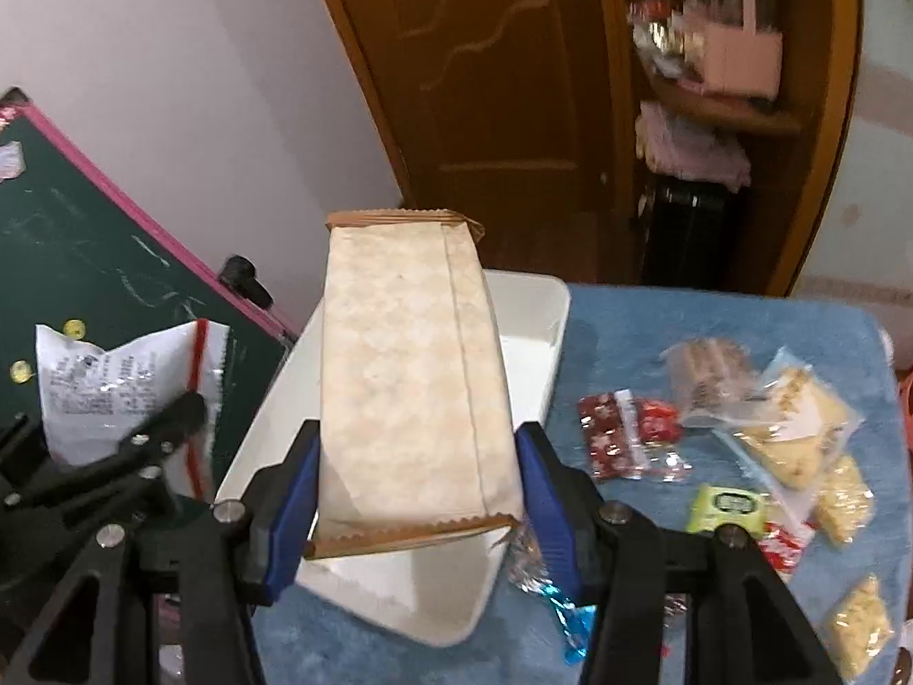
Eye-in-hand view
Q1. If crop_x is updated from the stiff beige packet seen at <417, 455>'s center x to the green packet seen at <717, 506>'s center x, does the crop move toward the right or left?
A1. right

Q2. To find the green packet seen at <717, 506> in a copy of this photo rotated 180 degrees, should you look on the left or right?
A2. left

